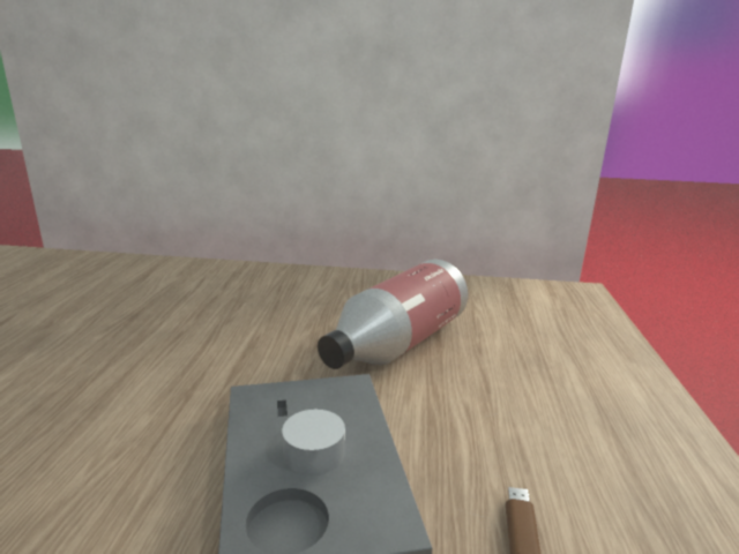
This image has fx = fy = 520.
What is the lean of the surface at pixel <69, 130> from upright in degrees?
0 deg

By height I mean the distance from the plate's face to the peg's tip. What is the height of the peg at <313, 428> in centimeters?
1.9 centimetres

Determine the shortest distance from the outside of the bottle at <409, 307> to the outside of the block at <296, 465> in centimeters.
1.0 centimetres

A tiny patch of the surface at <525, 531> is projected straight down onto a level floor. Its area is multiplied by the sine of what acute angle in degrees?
90 deg

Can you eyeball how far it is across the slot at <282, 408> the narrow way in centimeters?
0.7 centimetres

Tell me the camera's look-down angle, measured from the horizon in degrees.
22 deg

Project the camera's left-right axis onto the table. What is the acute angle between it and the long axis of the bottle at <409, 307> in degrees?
52 deg

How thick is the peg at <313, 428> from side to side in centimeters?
3.9 centimetres

